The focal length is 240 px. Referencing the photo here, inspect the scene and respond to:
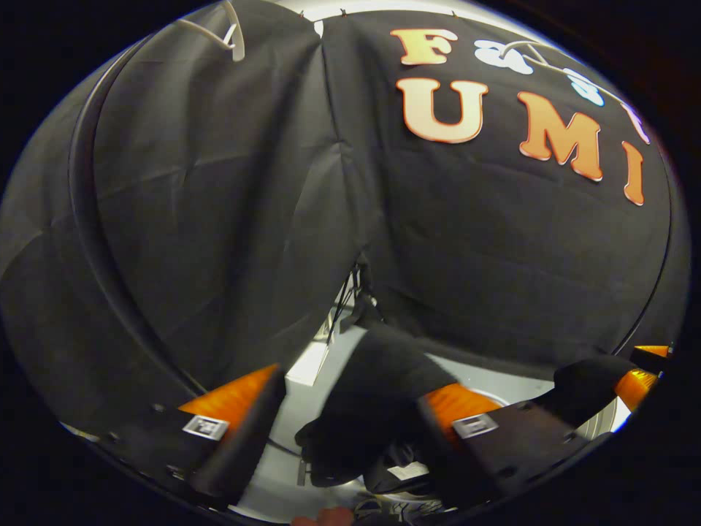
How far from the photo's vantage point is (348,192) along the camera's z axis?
86.5 cm

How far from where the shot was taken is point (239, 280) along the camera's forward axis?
0.637 meters

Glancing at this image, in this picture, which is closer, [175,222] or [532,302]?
[175,222]

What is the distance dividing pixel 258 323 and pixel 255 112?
76.5 cm

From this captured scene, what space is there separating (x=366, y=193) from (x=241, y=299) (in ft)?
2.094

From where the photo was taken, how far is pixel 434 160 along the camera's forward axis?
2.269 feet

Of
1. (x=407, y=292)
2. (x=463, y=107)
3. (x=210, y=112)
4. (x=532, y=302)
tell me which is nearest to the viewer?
(x=210, y=112)

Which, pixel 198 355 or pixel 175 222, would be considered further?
pixel 198 355

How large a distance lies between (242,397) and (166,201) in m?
0.521

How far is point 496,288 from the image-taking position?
0.777 meters

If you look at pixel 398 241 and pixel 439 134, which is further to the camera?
pixel 398 241

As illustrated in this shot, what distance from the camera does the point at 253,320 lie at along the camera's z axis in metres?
0.714

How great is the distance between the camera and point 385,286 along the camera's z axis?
108.4 centimetres

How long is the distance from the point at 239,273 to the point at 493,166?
0.878 metres

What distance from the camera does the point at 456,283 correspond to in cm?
87.1

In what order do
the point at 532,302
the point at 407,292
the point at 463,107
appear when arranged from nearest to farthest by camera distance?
1. the point at 463,107
2. the point at 532,302
3. the point at 407,292

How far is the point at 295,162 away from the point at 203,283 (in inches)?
19.78

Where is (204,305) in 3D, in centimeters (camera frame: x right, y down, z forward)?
(-41.0, 13.4, 55.4)

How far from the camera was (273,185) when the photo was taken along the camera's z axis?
0.641m

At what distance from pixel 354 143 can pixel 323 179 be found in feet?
0.701

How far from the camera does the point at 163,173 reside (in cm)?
35.2

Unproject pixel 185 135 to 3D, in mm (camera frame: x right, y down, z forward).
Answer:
(-372, -335, 354)

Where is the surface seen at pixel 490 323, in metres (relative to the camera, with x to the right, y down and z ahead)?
(0.617, 0.296, 0.863)
